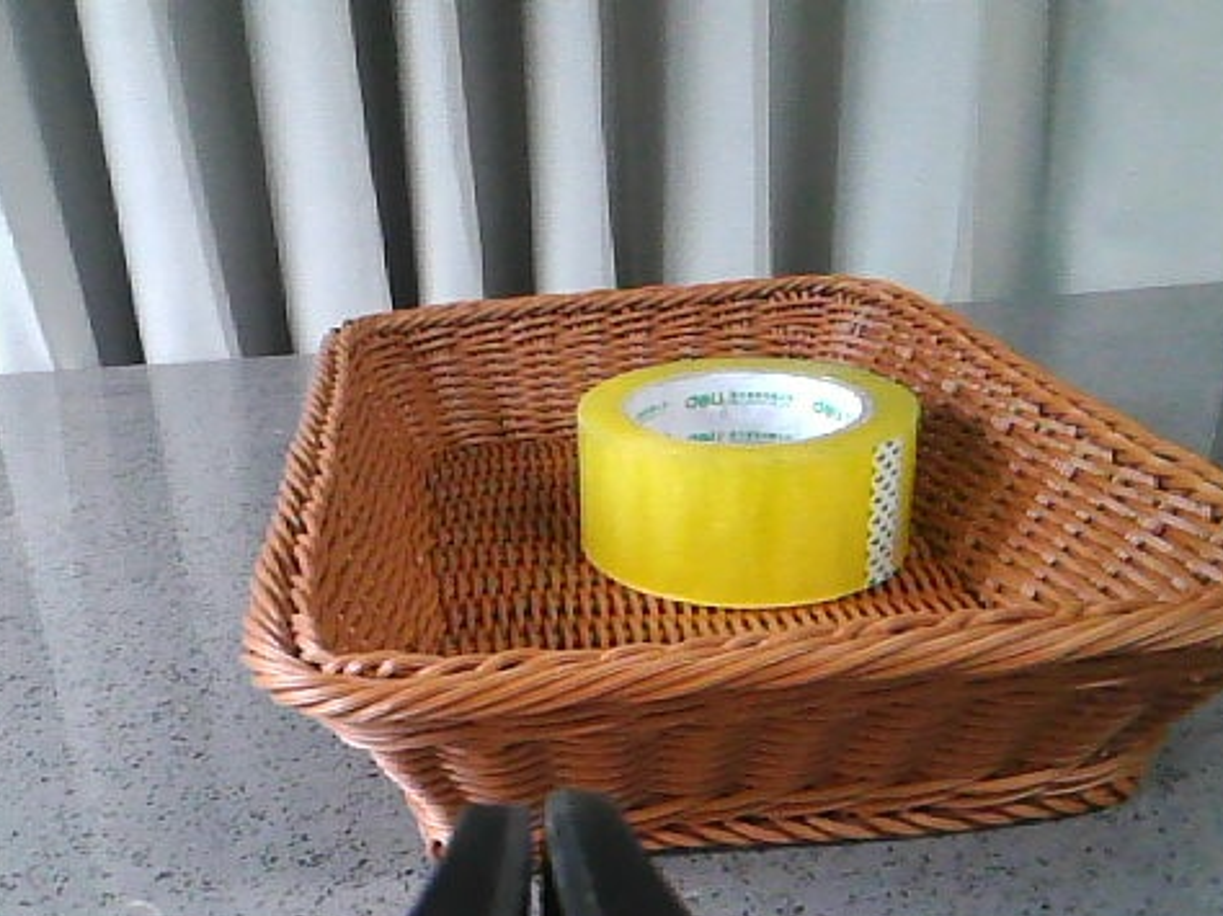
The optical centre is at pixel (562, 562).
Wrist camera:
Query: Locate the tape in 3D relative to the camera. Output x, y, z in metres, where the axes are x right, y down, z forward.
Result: 0.054, -0.025, 0.378
